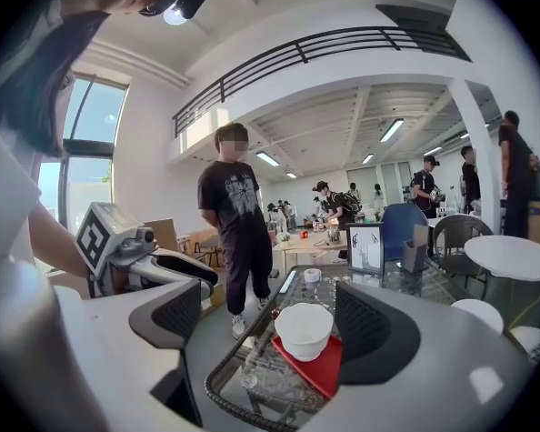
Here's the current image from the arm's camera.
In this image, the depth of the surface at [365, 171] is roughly 464 cm.
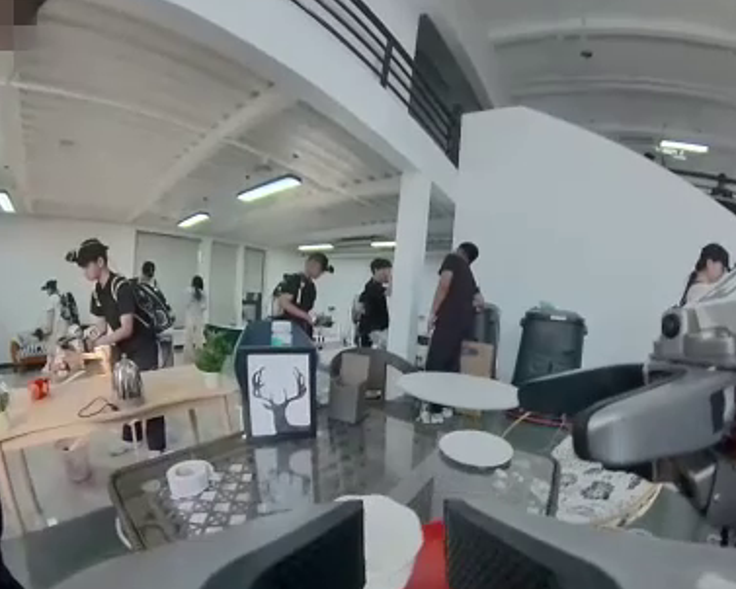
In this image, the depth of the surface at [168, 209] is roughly 484 cm.
